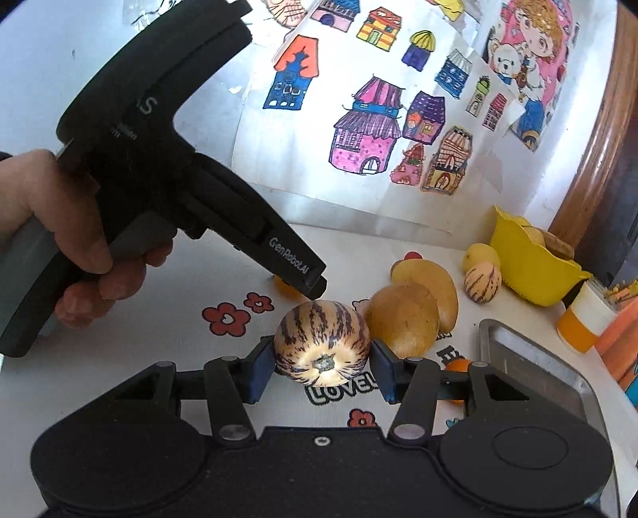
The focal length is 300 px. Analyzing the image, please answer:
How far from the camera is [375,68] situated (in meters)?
0.25

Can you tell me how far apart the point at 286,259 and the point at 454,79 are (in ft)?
1.10

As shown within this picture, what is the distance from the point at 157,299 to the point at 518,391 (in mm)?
201

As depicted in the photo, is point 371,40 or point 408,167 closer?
point 371,40

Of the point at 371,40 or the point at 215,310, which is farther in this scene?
the point at 371,40

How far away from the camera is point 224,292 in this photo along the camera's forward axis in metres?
0.21

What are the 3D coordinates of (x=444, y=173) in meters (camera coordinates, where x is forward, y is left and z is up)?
(0.370, -0.169, 0.140)

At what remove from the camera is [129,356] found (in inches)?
5.37

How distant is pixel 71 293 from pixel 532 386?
0.37 metres

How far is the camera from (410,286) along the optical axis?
0.688ft

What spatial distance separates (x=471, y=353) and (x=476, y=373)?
0.20 metres

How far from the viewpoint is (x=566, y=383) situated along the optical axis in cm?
25.5

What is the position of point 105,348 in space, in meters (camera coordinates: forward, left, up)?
(0.132, 0.123, -0.042)

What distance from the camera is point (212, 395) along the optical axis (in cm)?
7.0

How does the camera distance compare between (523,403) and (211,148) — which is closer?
(523,403)

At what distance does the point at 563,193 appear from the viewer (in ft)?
1.49

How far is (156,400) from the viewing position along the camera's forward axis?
6.4cm
